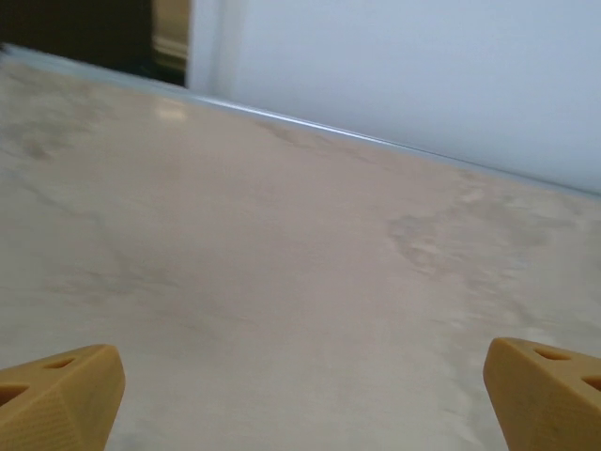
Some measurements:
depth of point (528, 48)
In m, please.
I'd estimate 0.475 metres.

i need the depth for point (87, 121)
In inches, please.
I'd say 15.2 inches.

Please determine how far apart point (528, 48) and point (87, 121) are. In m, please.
Around 0.547 metres.

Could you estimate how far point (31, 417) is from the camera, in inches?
Depth: 2.6 inches.

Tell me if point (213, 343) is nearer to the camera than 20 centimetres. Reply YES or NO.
NO

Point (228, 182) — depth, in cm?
Estimated at 38.6 centimetres.

